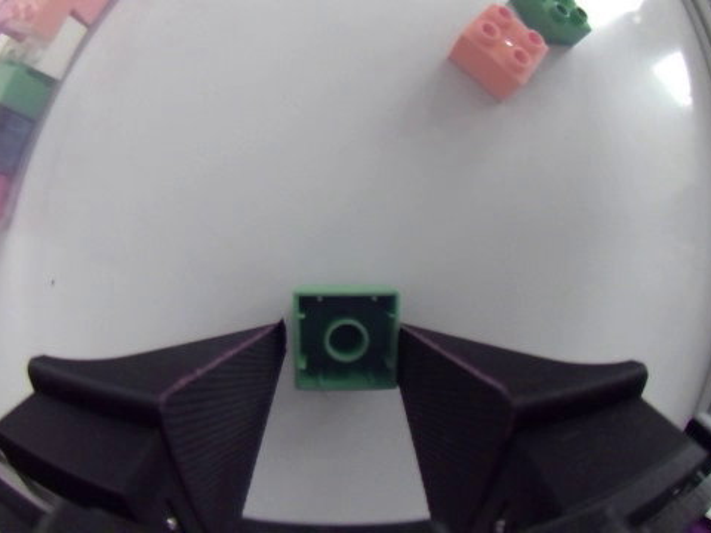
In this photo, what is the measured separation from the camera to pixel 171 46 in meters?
0.110

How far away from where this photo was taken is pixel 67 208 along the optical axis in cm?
10.9

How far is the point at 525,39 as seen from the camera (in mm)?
100

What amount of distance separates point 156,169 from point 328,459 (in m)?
0.137

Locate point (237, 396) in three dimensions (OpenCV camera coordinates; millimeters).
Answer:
(-26, 30, 69)

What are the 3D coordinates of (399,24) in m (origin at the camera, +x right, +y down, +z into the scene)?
(0.021, -0.104, 0.117)

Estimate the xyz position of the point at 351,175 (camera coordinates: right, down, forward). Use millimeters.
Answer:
(-1, -33, 119)

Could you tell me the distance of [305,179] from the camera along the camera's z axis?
118 millimetres

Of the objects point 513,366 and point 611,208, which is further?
point 611,208

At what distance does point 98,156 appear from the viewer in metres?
0.109

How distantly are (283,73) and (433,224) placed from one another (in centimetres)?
8.3

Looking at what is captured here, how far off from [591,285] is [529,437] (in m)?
0.123

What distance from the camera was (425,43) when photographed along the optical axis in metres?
0.118

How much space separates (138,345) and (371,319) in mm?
96

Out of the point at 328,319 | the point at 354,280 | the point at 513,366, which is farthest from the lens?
the point at 354,280

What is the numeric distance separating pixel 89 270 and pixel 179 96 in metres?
0.084

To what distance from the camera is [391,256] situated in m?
0.121

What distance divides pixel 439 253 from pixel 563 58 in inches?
5.01

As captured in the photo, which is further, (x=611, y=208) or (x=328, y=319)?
(x=611, y=208)

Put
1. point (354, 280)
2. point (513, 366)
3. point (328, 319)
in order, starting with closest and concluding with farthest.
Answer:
point (513, 366) → point (328, 319) → point (354, 280)

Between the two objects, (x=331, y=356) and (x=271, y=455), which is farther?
(x=271, y=455)

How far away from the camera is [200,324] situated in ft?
0.383

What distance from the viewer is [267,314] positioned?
119mm
